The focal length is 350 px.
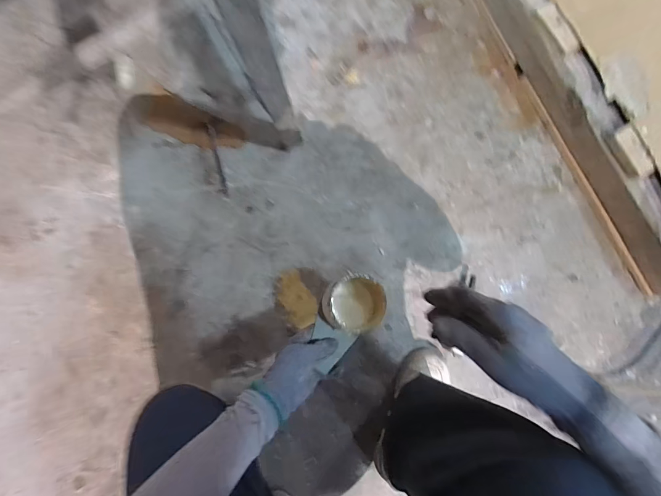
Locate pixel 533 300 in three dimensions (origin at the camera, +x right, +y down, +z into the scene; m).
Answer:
(0.386, 0.100, 0.666)

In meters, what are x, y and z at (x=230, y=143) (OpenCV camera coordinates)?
(-0.199, -0.209, 0.700)

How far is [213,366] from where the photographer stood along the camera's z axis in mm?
688

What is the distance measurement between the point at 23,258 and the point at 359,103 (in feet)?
2.464

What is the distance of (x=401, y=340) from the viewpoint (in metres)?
0.674

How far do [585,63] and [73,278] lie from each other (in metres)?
1.026

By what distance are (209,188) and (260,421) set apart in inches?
18.32

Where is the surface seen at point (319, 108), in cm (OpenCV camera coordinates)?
(-2.2, -28.7, 71.9)

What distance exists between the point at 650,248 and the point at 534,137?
0.917ft

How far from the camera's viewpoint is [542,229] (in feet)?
2.199

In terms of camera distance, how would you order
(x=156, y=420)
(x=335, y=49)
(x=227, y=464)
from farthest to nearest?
(x=335, y=49), (x=156, y=420), (x=227, y=464)

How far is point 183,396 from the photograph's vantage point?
1.550 ft

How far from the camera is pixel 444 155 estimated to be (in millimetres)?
693

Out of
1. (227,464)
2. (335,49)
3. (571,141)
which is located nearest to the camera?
(227,464)

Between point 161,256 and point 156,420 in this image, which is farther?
point 161,256

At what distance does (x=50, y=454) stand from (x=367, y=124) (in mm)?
916

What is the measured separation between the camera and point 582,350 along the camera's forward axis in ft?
2.190

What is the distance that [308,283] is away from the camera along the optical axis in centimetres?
68.8

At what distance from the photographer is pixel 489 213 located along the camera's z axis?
685 millimetres

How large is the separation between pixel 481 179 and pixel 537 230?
0.472ft

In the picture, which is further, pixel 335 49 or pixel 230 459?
pixel 335 49

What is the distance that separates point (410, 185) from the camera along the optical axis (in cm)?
69.0
